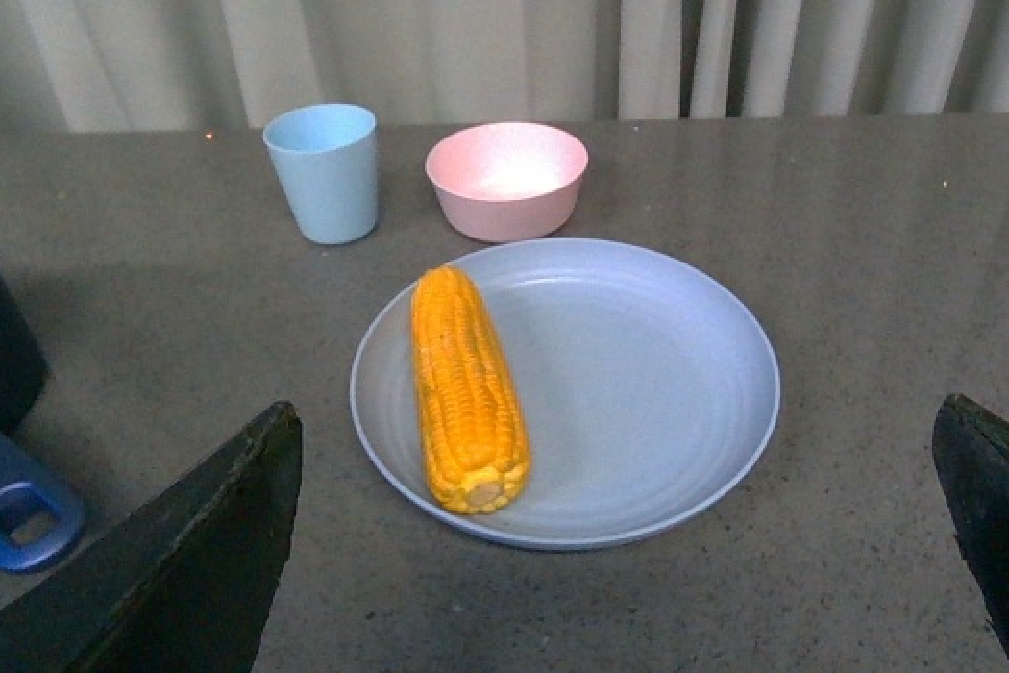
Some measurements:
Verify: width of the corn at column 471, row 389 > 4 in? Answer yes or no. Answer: No
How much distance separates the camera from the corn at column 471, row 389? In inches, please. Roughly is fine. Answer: About 14 in from the camera.
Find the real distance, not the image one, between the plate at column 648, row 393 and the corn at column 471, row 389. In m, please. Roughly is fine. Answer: About 0.10 m.
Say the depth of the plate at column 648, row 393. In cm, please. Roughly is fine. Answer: 41 cm.
